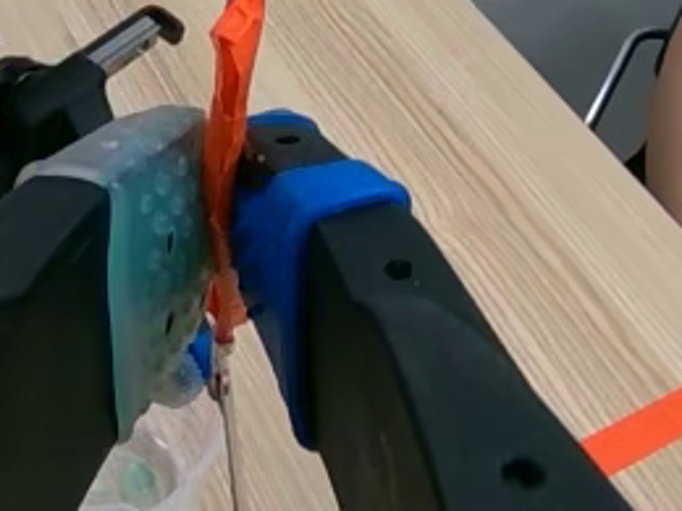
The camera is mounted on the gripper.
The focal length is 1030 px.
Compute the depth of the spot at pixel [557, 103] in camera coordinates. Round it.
The depth is 64 cm.
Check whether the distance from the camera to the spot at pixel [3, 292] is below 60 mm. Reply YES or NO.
NO
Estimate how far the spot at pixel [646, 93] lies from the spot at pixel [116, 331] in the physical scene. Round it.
Close to 85 cm.
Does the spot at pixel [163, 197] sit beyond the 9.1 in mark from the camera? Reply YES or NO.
NO
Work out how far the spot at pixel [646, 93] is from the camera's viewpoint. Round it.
I'd estimate 89 cm.
